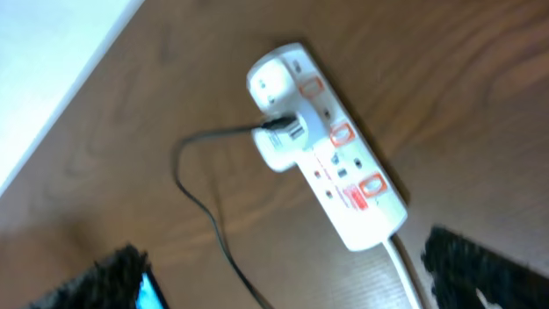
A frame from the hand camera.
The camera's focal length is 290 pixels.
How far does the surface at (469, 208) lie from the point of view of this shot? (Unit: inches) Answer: approximately 9.7 inches
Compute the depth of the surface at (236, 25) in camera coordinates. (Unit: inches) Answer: approximately 13.0 inches
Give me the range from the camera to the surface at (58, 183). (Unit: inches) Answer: approximately 22.0 inches
